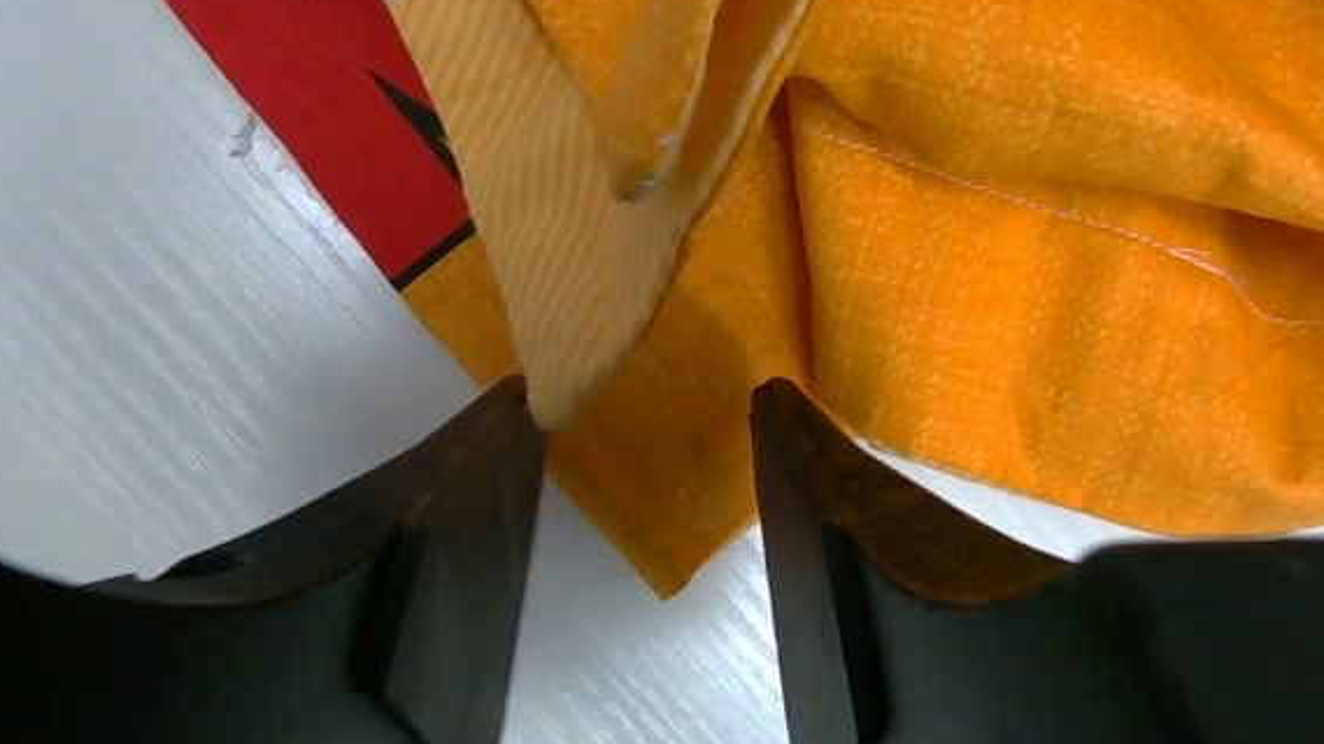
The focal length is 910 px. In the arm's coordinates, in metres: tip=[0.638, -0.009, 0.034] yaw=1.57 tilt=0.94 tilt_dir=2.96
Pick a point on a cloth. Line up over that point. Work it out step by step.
Cloth: at (985, 49)
Going straight down, the gripper lands at: (636, 393)
Error right in the image ≈ 0.036 m
Error up in the image ≈ 0.047 m
Image right, in the arm's axes = (cos(yaw), sin(yaw)) = (cos(1.57), sin(1.57)) = (0.001, 1.000)
Image up, in the arm's axes = (-sin(yaw), cos(yaw)) = (-1.000, 0.001)
Move = error right × image right + error up × image up = 0.036 × (0.001, 1.000) + 0.047 × (-1.000, 0.001) = (-0.047, 0.036) m
New position = tip + move = (0.638, -0.009) + (-0.047, 0.036) = (0.591, 0.027) m
Length of the move = √((-0.047)² + 0.036²) = 0.059 m
Lined up before the move (within 0.02 m)? 0.059 ≥ 0.02, so no
